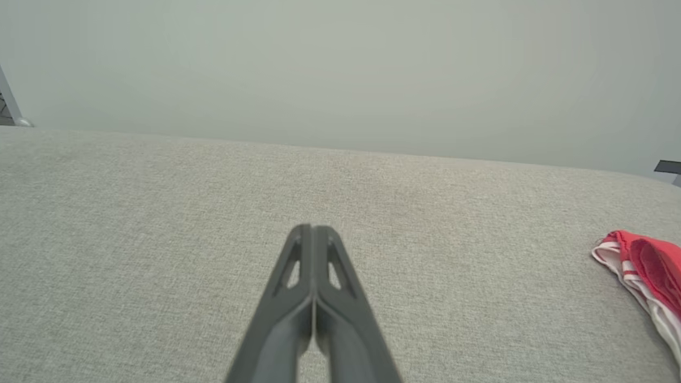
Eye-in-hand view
Would you say pixel (442, 122) sits under 40 cm away from the camera?
No
Give me the range from the camera to pixel (114, 254). Give it in cm.
28.4
what is distance of pixel (25, 229) to the camera
Give it in cm.
29.9
I want to know how far pixel (58, 187) is from the camera. Give it in cm.
35.0
Which is farther away in this picture, pixel (84, 15) or pixel (408, 307)?
pixel (84, 15)
How far is pixel (144, 79) from where the picture was taken? Give it in cm.
67.1
If you stretched a string from pixel (25, 229) straight to pixel (144, 79), how long would it be? Give it in cm.
44.5
